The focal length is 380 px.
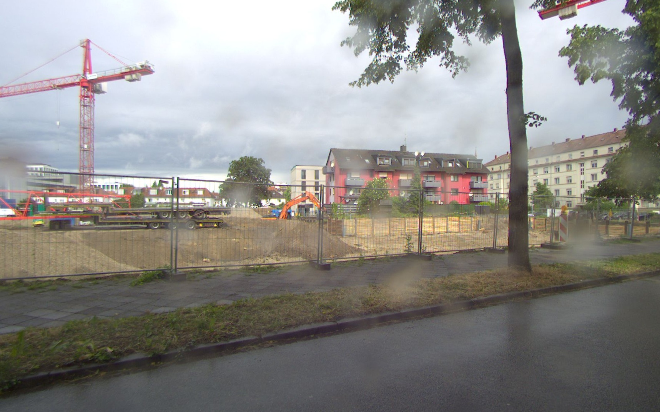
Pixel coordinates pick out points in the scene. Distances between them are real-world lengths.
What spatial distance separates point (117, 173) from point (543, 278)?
339 inches

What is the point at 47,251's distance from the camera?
17.2 metres

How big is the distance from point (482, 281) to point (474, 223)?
62845 mm

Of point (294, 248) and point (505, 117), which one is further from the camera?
point (294, 248)

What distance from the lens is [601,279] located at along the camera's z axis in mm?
8754

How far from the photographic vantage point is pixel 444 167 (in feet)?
257

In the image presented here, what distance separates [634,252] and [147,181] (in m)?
14.6

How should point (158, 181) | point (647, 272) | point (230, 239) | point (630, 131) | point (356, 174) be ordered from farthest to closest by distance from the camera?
point (356, 174)
point (230, 239)
point (630, 131)
point (647, 272)
point (158, 181)

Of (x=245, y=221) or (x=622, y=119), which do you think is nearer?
(x=622, y=119)

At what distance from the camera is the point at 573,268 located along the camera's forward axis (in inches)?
359

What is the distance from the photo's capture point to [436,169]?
79691 mm

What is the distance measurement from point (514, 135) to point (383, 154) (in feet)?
224

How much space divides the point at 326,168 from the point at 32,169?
70549mm

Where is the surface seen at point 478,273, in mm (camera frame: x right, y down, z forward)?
(3168, 1396, 8122)

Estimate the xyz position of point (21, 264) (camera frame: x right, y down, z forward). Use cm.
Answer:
(-1282, 233, 1548)

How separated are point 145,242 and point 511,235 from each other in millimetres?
26996

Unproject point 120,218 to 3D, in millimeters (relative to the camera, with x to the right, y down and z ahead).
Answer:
(-16455, 941, 29380)

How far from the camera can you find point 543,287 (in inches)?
297

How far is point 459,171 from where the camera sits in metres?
80.1

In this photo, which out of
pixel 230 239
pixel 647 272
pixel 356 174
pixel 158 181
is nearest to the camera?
pixel 158 181

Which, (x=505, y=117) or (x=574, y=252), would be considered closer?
(x=505, y=117)

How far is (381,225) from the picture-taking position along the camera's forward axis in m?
54.8

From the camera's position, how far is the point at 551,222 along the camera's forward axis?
49.9ft
